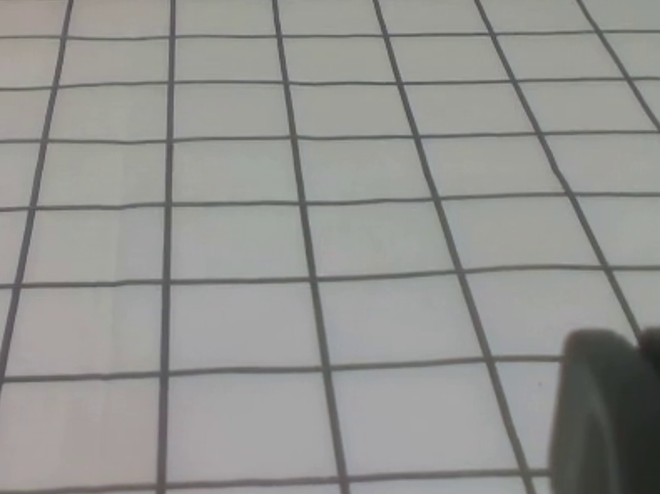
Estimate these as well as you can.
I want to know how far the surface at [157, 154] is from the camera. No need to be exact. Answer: 37 centimeters
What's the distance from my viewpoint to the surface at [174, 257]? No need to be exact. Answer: 33 centimeters
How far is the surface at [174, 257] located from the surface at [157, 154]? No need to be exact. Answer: 6 centimeters
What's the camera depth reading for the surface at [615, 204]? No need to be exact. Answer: 37 centimeters
